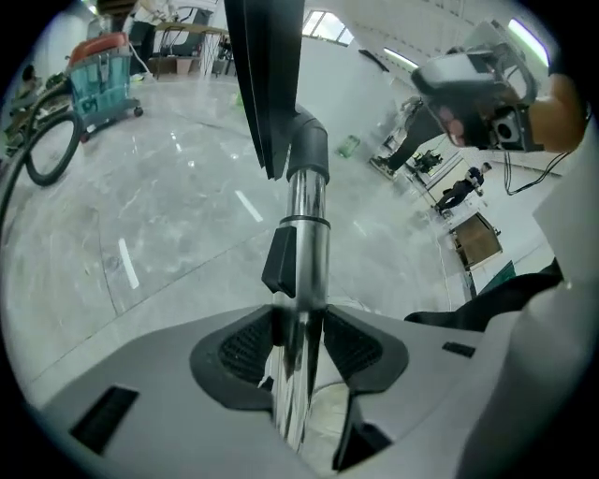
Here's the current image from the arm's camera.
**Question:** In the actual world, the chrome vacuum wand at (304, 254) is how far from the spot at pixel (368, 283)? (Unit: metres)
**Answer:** roughly 0.362 m

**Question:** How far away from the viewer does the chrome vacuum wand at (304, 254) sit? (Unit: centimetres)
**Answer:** roughly 10.0 cm

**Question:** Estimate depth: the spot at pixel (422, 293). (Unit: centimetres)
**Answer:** roughly 49.8 cm

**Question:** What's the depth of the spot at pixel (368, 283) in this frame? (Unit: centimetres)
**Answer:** roughly 37.7 cm

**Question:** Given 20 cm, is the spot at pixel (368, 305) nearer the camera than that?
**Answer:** no

